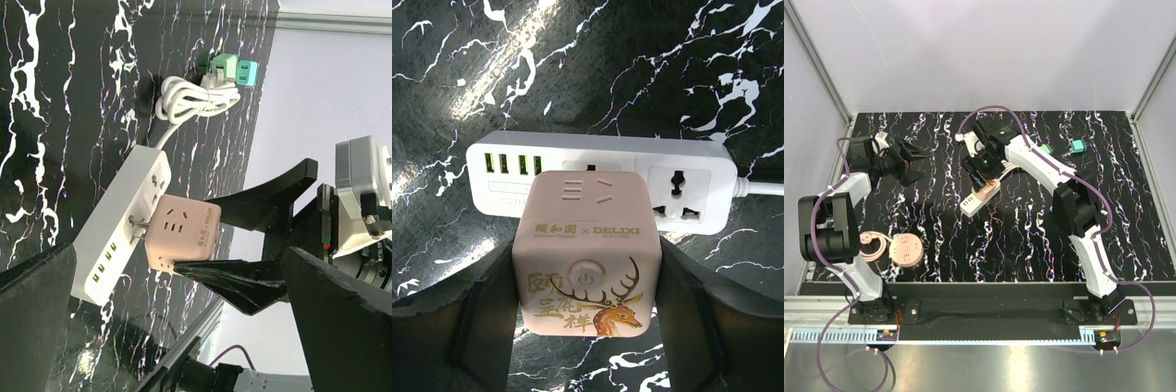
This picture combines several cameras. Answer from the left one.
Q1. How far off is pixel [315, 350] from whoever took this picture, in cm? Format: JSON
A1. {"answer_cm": 11.2}

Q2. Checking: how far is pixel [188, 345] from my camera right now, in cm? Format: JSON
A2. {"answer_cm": 73.1}

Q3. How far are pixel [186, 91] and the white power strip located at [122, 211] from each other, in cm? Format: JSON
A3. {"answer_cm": 16.4}

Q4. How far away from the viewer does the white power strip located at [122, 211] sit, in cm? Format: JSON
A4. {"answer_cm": 32.0}

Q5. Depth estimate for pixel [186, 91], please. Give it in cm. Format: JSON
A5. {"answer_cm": 40.3}

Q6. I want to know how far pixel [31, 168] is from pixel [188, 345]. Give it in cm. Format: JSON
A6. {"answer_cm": 59.3}

